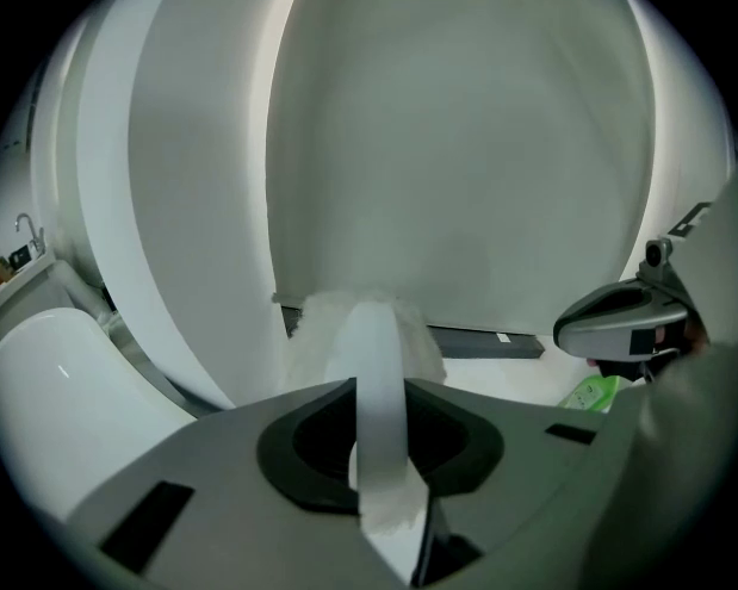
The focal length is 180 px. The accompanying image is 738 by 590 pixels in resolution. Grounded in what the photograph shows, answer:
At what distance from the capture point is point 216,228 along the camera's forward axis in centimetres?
15.0

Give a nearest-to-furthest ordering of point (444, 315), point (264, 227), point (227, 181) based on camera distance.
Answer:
point (227, 181), point (264, 227), point (444, 315)

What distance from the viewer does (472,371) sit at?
43.5cm

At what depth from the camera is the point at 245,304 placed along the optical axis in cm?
22.2

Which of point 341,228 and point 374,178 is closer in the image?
point 374,178

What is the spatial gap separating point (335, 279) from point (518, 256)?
10.97 inches

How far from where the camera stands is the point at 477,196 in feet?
0.609

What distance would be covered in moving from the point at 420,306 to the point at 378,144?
0.231 metres

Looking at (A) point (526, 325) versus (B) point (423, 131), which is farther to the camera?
(A) point (526, 325)

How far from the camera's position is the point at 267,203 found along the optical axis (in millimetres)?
208

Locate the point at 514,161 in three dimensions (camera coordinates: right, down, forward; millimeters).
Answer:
(180, -166, 154)

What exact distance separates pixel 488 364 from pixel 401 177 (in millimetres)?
526

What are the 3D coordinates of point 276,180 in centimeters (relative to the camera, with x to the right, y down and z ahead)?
(-11.9, -14.5, 19.2)

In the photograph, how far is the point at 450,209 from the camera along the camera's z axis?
0.653ft

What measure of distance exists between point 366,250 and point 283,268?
0.432 feet

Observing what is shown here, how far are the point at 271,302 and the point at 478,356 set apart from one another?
0.541 meters

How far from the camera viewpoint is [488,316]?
11.14 inches

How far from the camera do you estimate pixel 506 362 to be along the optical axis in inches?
17.42

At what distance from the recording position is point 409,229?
0.218 m

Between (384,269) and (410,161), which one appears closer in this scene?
(410,161)

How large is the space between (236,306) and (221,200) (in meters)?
0.130

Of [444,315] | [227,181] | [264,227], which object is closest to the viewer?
[227,181]

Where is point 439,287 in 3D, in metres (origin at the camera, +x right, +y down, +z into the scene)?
(0.106, -0.011, 0.260)
